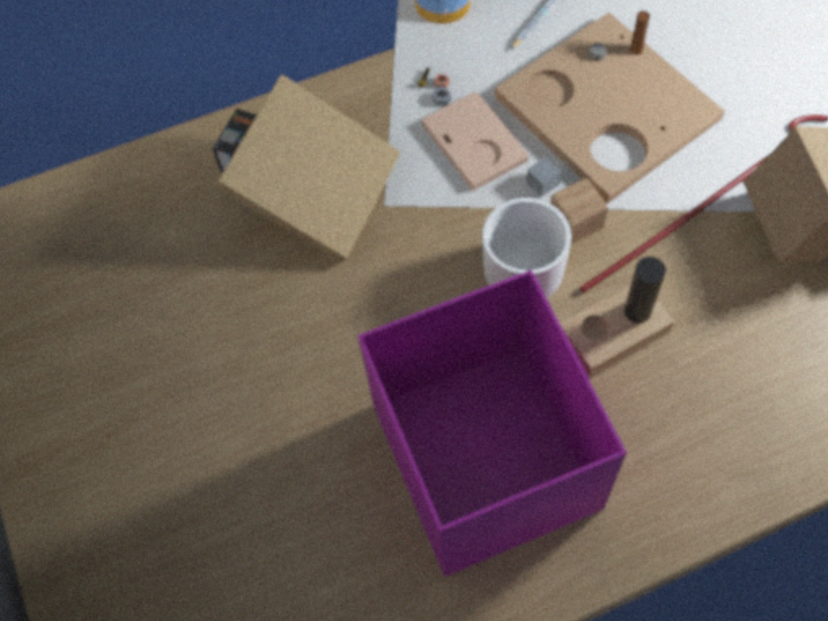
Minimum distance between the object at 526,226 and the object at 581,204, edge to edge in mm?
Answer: 12 mm
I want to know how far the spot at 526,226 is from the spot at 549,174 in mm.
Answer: 55 mm
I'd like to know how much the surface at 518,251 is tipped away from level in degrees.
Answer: 0 deg
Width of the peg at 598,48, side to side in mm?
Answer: 15 mm
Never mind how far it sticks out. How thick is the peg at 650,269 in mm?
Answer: 23 mm
